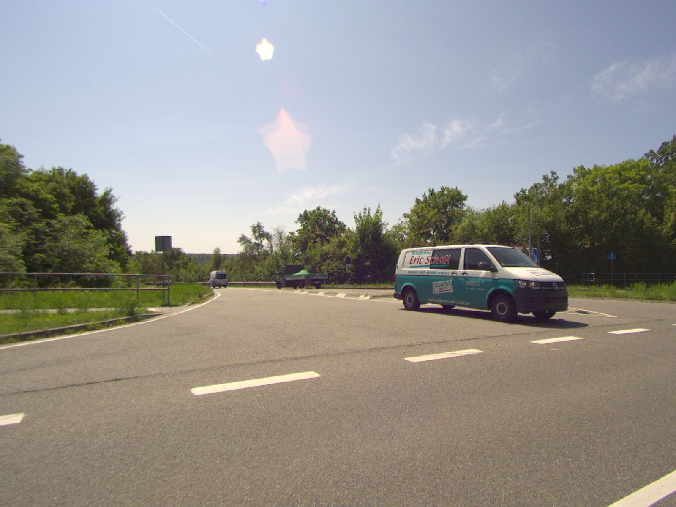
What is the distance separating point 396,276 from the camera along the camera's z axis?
13.6 m

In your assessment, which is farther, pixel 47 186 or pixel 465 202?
pixel 465 202

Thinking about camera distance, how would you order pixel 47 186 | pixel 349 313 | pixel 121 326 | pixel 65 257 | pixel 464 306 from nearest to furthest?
pixel 121 326, pixel 349 313, pixel 464 306, pixel 65 257, pixel 47 186

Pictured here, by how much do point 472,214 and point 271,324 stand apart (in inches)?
1397

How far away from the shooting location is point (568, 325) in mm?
9154

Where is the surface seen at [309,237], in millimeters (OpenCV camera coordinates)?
(-3447, -1855, 50577)

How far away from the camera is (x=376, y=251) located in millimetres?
39329

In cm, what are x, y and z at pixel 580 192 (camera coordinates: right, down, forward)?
(2109, -506, 3597)

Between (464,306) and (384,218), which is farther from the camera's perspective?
(384,218)

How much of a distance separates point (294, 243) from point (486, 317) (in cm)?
4277

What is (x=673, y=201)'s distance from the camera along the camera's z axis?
3599 cm

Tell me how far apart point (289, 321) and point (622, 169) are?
40094 millimetres

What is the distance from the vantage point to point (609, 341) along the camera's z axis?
290 inches

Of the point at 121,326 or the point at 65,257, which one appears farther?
the point at 65,257

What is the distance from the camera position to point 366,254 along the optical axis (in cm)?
4060

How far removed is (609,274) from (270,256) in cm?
3883

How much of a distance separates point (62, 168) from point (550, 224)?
43.9 m

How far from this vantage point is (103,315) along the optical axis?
9.92 metres

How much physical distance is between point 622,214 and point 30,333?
39249mm

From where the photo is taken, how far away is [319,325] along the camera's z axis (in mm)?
8667

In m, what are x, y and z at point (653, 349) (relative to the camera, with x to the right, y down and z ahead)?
(5.19, 1.52, 6.77)

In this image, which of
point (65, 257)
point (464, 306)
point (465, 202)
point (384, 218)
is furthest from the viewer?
point (384, 218)

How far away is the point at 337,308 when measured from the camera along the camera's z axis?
1243 cm
